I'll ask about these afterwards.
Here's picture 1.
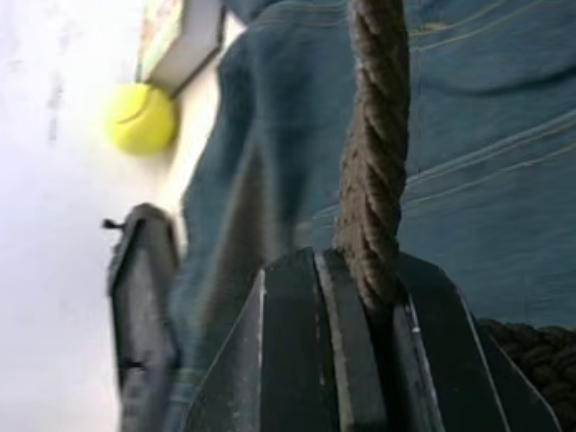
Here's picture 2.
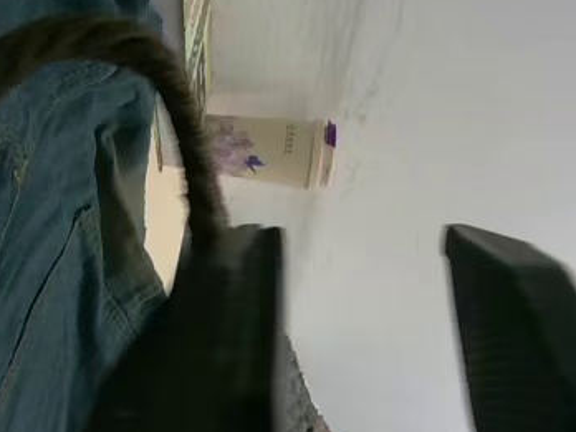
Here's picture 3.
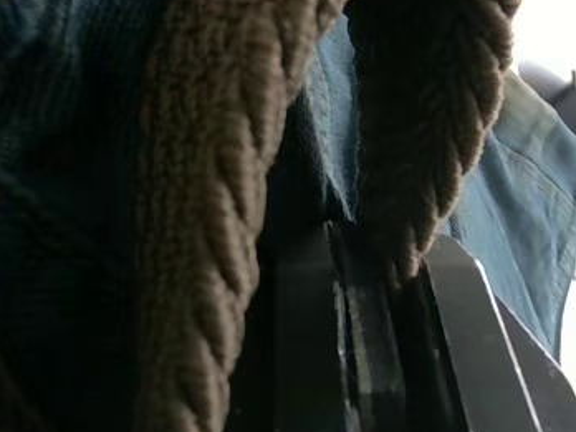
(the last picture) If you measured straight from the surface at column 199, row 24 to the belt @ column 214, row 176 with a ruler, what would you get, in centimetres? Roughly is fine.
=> 2 cm
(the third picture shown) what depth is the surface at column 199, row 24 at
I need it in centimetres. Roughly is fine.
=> 6 cm
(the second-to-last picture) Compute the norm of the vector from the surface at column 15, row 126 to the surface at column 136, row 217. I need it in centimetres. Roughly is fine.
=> 16 cm
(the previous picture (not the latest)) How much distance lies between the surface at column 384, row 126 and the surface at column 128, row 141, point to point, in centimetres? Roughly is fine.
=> 53 cm
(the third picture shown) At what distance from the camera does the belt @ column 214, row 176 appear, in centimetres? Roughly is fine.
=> 6 cm
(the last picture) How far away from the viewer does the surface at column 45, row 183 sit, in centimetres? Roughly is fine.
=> 7 cm
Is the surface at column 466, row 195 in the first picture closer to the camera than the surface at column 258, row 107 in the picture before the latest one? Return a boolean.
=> true
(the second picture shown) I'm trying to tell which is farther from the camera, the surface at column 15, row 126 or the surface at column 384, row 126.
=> the surface at column 384, row 126
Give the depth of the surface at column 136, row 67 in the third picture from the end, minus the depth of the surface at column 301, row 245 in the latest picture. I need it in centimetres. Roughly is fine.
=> 56 cm
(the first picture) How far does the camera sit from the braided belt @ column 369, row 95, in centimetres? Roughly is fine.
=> 7 cm
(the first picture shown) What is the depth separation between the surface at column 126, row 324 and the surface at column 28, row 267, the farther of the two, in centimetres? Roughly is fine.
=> 8 cm
